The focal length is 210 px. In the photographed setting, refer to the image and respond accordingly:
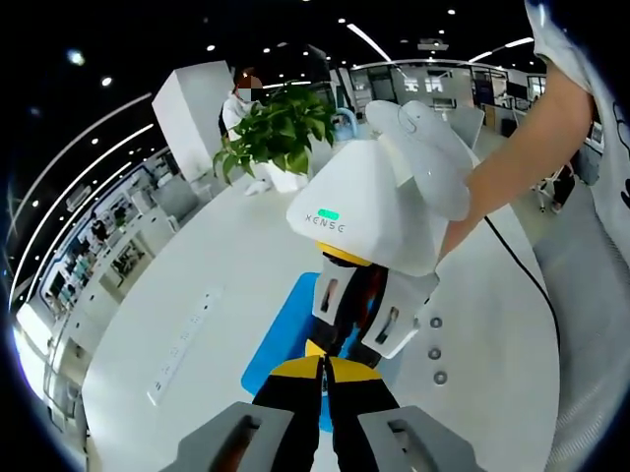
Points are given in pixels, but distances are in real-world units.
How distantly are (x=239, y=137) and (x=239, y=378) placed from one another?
22.56 inches

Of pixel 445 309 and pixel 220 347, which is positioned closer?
pixel 445 309

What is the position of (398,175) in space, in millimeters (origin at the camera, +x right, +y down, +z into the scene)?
(36, -41, 97)

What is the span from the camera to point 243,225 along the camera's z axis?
578 millimetres

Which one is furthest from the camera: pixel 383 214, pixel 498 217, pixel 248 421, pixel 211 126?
pixel 211 126

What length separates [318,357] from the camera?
0.112 meters

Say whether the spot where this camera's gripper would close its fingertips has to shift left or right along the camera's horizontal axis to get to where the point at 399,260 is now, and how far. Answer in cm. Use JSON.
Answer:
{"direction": "right", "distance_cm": 3.3}

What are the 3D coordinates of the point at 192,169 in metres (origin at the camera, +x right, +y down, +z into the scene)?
(-1.681, -1.070, 2.064)

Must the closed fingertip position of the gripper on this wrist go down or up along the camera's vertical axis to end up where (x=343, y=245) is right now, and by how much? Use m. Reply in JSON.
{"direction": "up", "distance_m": 0.063}

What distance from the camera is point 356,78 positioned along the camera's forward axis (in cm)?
357.2

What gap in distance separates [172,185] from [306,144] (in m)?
1.853

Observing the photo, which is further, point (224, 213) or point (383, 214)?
point (224, 213)

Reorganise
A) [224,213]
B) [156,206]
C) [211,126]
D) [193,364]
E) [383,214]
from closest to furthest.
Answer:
1. [383,214]
2. [193,364]
3. [224,213]
4. [156,206]
5. [211,126]

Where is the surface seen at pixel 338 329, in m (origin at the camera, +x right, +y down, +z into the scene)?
(0.009, 0.061, 0.163)

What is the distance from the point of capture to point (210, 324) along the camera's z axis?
33.6cm

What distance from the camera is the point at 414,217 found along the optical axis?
100 millimetres

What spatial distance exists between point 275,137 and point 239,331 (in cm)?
45.9

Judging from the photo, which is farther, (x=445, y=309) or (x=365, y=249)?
(x=445, y=309)

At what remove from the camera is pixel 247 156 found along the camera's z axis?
1.609ft

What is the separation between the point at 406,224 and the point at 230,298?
370mm

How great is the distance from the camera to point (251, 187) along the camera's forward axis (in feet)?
2.442

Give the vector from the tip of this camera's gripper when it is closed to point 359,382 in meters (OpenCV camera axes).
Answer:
(0.011, -0.003, -0.037)

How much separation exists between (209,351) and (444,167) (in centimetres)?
39.3

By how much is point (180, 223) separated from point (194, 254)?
1.451 meters

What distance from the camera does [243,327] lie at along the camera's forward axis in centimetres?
31.3

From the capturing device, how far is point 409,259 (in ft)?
0.334

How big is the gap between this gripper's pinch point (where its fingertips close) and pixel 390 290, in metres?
0.058
